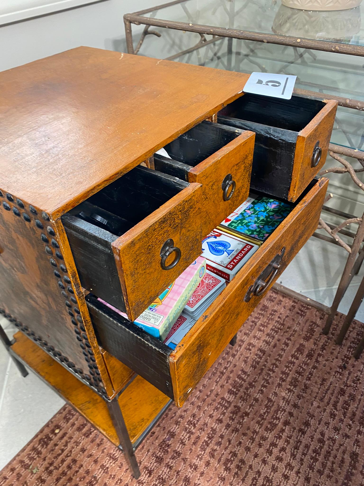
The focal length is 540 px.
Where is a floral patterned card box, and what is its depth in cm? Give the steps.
Pixel: (257, 217)
Edge pixels: (221, 225), (292, 207)
Apparent span = √((292 - 221)² + (225 - 207)²) = 73 px
Actual span ≈ 11.6 cm
Depth = focal length · actual span / apparent span = 540 · 11.6 / 73 = 85.8 cm
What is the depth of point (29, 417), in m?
0.913
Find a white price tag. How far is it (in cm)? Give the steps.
Pixel: (270, 84)
Edge pixels: (245, 83), (293, 86)
Apparent span = √((293 - 245)² + (86 - 83)²) = 48 px
Actual span ≈ 6.4 cm
Depth = focal length · actual span / apparent span = 540 · 6.4 / 48 = 72.0 cm
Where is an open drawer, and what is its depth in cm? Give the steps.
Pixel: (216, 316)
Edge pixels: (134, 371), (326, 186)
Apparent span = √((326 - 134)² + (371 - 186)²) = 267 px
Actual span ≈ 30.2 cm
Depth = focal length · actual span / apparent span = 540 · 30.2 / 267 = 61.1 cm
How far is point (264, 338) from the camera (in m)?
1.028
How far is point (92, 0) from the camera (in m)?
0.955
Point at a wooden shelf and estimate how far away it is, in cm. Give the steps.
Pixel: (91, 403)
Edge pixels: (11, 347), (152, 420)
Apparent span = √((152 - 11)² + (420 - 347)²) = 159 px
Actual span ≈ 25.0 cm
Depth = focal length · actual span / apparent span = 540 · 25.0 / 159 = 84.9 cm
